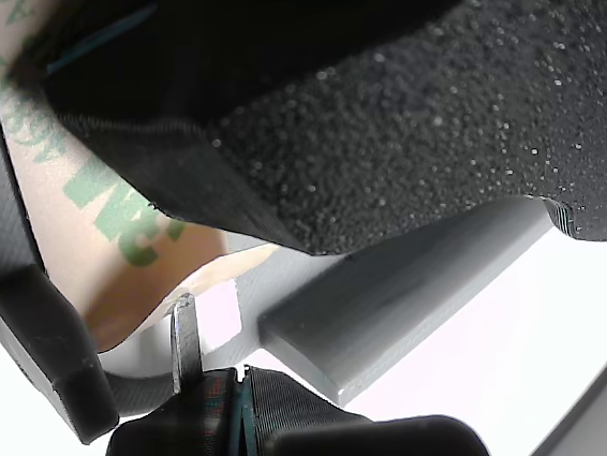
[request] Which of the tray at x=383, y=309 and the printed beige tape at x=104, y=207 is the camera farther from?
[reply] The tray.
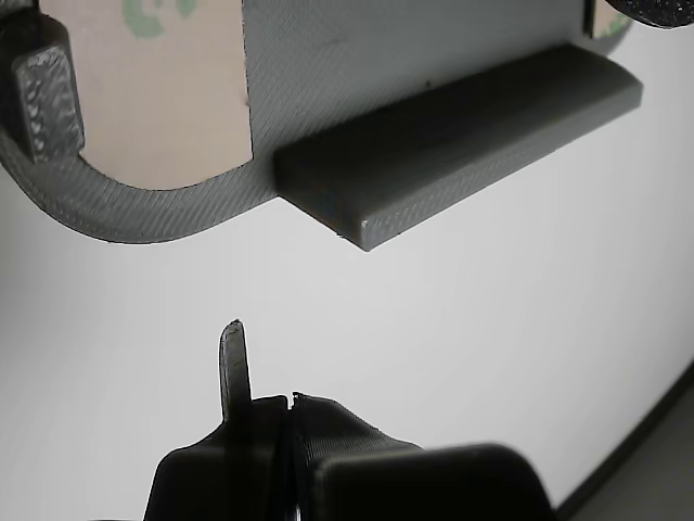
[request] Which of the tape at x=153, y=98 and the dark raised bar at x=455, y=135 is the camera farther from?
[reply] The dark raised bar.
